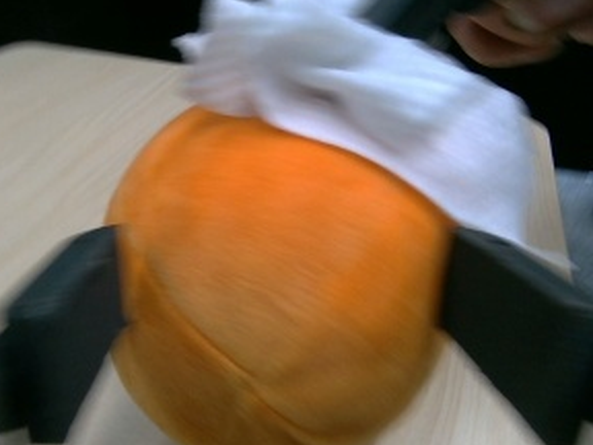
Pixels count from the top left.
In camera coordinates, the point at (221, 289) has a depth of 0.092m.
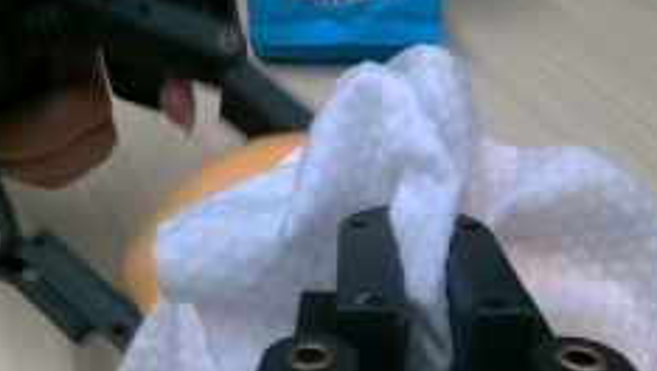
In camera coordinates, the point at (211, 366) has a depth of 0.103m.
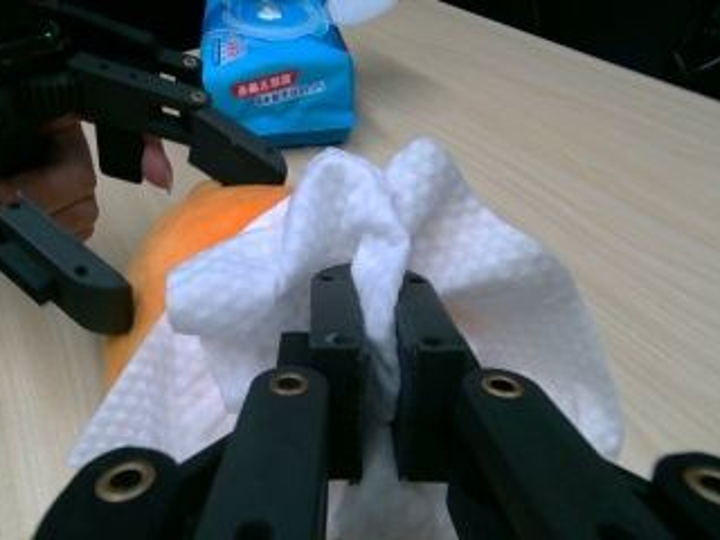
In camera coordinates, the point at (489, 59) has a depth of 0.512m.
